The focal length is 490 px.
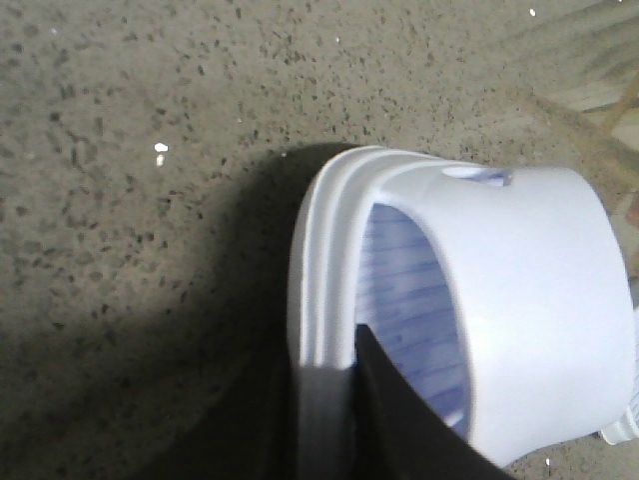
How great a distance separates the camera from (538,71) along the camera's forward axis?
32.6cm

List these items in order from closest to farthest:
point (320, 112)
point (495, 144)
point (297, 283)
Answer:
1. point (297, 283)
2. point (320, 112)
3. point (495, 144)

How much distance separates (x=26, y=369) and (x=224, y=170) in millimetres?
65

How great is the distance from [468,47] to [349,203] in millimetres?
180

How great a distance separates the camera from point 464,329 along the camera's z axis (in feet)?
0.360

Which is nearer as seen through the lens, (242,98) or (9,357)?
(9,357)

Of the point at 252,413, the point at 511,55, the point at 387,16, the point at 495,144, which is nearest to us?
the point at 252,413

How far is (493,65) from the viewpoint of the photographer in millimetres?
274

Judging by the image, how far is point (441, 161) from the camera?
0.472 ft

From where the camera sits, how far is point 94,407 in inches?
4.04

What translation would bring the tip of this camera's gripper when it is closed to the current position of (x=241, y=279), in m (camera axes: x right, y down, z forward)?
(-0.021, -0.017, 0.017)

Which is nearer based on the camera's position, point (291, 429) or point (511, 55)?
point (291, 429)

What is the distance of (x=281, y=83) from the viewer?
0.153m

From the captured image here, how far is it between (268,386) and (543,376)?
0.236 feet

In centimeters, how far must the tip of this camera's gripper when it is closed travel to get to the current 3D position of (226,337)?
2.6

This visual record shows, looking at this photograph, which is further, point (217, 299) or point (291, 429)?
point (217, 299)

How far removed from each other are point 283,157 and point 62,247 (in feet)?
0.224

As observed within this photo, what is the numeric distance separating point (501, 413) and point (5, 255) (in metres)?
0.110

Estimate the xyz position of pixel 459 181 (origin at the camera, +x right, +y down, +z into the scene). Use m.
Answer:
(0.038, -0.010, 0.133)

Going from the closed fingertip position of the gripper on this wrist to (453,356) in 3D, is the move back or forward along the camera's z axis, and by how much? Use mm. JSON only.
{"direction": "forward", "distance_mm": 25}

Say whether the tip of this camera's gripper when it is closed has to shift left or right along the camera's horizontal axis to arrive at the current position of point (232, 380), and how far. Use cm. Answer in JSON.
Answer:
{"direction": "left", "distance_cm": 2.2}

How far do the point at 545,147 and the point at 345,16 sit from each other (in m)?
0.195

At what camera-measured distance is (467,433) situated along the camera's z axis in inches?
4.43

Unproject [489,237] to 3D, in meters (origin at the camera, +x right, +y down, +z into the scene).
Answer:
(0.042, 0.004, 0.122)

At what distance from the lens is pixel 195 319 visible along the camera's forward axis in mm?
122

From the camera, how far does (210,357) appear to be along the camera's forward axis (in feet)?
0.405

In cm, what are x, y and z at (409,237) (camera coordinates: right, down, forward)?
(2.6, 0.5, 14.3)
